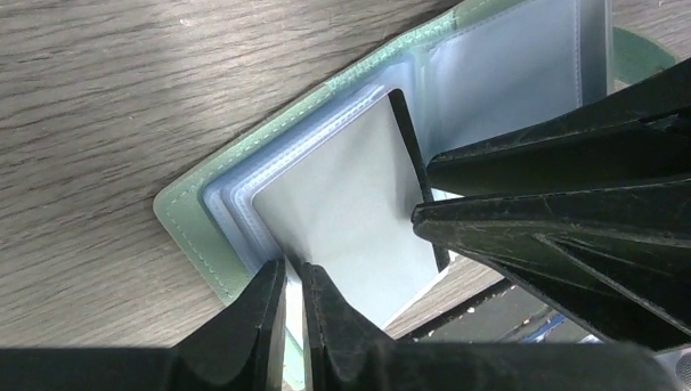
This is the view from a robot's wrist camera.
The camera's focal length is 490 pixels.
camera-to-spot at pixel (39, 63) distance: 95 mm.
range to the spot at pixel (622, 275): 141 mm.
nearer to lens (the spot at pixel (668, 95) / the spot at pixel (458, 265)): The spot at pixel (668, 95).
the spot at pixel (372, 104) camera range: 144 mm.
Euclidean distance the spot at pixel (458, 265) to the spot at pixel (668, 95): 114 mm.
